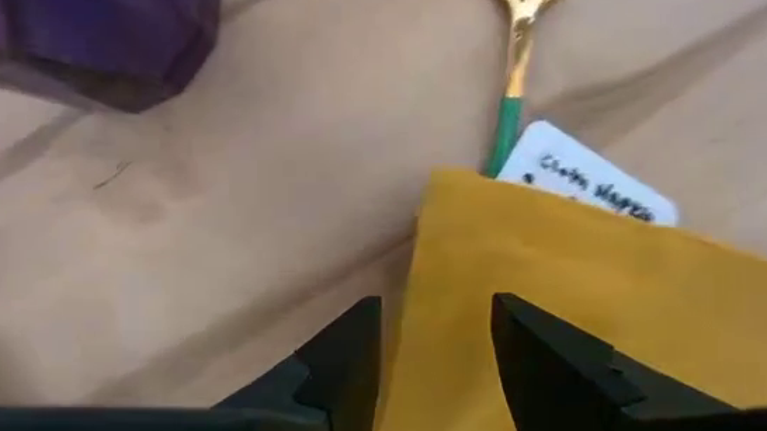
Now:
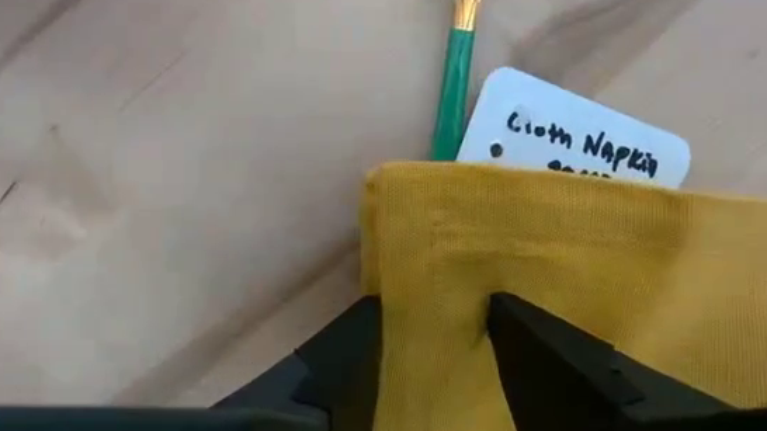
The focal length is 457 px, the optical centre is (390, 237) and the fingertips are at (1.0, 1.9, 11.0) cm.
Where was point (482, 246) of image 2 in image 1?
[506, 250]
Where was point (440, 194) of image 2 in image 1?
[479, 202]
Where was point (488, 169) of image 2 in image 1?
[521, 188]
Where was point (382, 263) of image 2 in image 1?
[422, 252]
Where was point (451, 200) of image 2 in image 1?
[487, 208]
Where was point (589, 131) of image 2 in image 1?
[601, 181]
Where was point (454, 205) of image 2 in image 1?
[489, 213]
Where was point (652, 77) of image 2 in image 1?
[648, 146]
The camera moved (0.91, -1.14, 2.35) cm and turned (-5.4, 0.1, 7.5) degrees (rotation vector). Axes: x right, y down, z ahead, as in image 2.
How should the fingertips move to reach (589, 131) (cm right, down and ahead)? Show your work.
Same point in image 1: (601, 181)
Lens distortion: small
Corrected for the turn = (601, 181) rotated by (5.4, -0.1, -7.5) degrees = (592, 109)
Parallax in y = 109 - 131 = -22 px
Pixels from centre = 109 - 237 = -128 px
Depth = (focal length * move down - pixels from centre * move ahead) / parallax = (457 * (-1.14) - (-128) * 2.35) / (-22) = (-520.98 - (-300.8)) / (-22) = -220.18 / (-22) = 10.0 cm
Right of the camera = (x - centre x) * depth / focal length = (589 - 390) * 10.0 / 457 = 4.4 cm
Down from the camera = (y - centre y) * depth / focal length = (131 - 237) * 10.0 / 457 = -2.3 cm
Offset = (right, down, depth) - fingertips = (4.4, -2.3, 10.0) - (1.0, 1.9, 11.0) = (3.4, -4.2, -1.0) cm
Would the fingertips close on that exact spot? no
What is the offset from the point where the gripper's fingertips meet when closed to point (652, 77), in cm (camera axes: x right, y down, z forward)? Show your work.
Same point in image 1: (648, 146)
Lens distortion: small
Corrected for the turn = (648, 146) rotated by (5.4, -0.1, -7.5) degrees = (637, 66)
Parallax in x = 637 - 652 = -15 px
Pixels from centre = 637 - 390 = 247 px
Depth = (focal length * move right - pixels from centre * move ahead) / parallax = (457 * 0.91 - 247 * 2.35) / (-15) = (415.87 - 580.45) / (-15) = -164.58 / (-15) = 11.0 cm
Right of the camera = (x - centre x) * depth / focal length = (652 - 390) * 11.0 / 457 = 6.3 cm
Down from the camera = (y - centre y) * depth / focal length = (77 - 237) * 11.0 / 457 = -3.9 cm
Offset = (right, down, depth) - fingertips = (6.3, -3.9, 11.0) - (1.0, 1.9, 11.0) = (5.3, -5.8, 0.0) cm
Would the fingertips close on that exact spot? no
